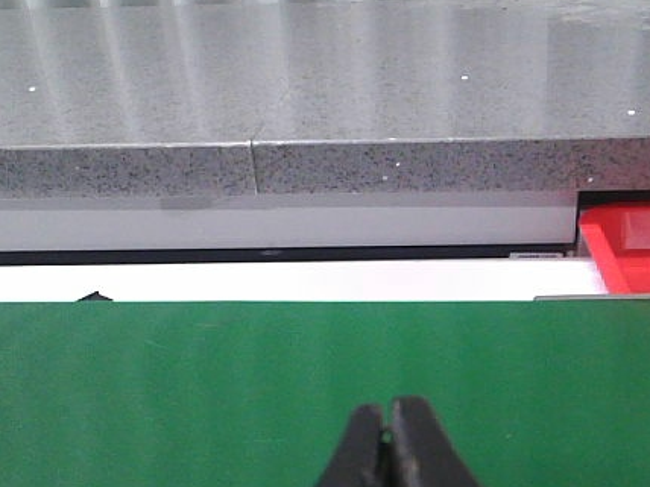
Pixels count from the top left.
Comparing the green belt at [283, 411] and the spot at pixel [201, 158], the more distant object is the spot at pixel [201, 158].
Along the camera's viewing axis, the spot at pixel [322, 352] is 0.328 m out.
Going straight from the green belt at [283, 411] to the spot at pixel [148, 384] covers 0.062 m.
The spot at pixel [199, 413] has a depth from the camera of 0.299 m.
Ranking the spot at pixel [377, 257] and the spot at pixel [530, 446] by depth, the farther comes out as the spot at pixel [377, 257].
The segment joining the spot at pixel [322, 352] and the spot at pixel [340, 176] has a length of 0.212 m.
